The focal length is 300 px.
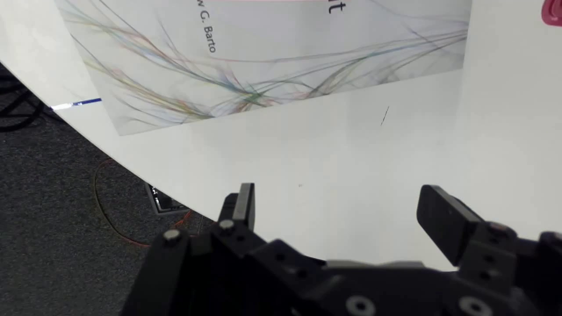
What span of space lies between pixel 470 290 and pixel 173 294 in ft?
0.248

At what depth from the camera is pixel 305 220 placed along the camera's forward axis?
355 mm

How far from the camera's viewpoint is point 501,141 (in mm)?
336

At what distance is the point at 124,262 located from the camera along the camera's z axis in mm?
1307

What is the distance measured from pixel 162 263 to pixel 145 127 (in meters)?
0.128

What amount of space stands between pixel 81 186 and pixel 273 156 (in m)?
1.084

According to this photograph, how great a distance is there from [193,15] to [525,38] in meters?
0.307

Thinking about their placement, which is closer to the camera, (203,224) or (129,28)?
(129,28)

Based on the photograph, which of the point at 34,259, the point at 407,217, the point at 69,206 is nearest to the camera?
the point at 407,217

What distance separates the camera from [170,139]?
11.38 inches

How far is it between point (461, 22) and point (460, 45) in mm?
15

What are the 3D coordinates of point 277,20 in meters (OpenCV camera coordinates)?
(0.001, -0.080, 0.176)

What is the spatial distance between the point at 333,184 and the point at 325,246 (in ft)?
0.300

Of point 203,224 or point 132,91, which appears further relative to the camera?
point 203,224

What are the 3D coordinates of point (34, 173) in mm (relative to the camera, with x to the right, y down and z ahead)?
(-861, 57, 1070)

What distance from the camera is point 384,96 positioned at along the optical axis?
0.969 ft

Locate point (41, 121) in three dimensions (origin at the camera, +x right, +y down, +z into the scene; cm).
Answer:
(-77.0, -11.8, 98.7)

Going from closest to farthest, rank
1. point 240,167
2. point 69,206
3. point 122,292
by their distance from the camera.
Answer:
point 240,167 → point 69,206 → point 122,292

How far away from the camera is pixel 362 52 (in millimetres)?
191

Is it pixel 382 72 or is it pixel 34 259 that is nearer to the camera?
pixel 382 72

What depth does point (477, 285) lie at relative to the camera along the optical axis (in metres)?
0.077

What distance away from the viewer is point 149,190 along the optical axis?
115.5 cm

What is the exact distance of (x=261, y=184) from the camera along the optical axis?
32.5 cm
